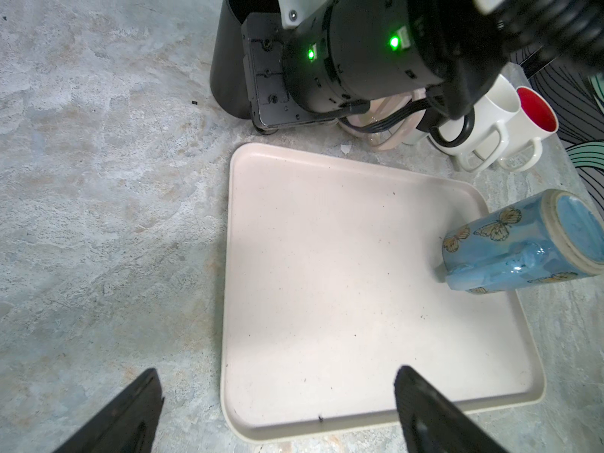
Camera distance of the blue butterfly-print ceramic mug @ [520, 242]? Round it.
It's about 0.28 m away.

Is pixel [254, 179] nearer than 0.4 m to the camera or not? Yes or no?
yes

Which of these is closer to the viewer: pixel [404, 419] or the beige rectangular tray @ [311, 275]?
Pixel [404, 419], by the look of it.

What's the depth of pixel [491, 244] in this frame? Round it.
Looks like 0.30 m.

If I'm looking through this camera, how far away is pixel [154, 243]? Round it.
Approximately 0.22 m.

So how far away from us is pixel [81, 248] in this picture? Round it.
I'd estimate 0.20 m.

When you look at this photo, can you tell me which of the two, pixel [233, 299] or pixel [298, 269], is positioned farther away from the camera that took it?
That's pixel [298, 269].

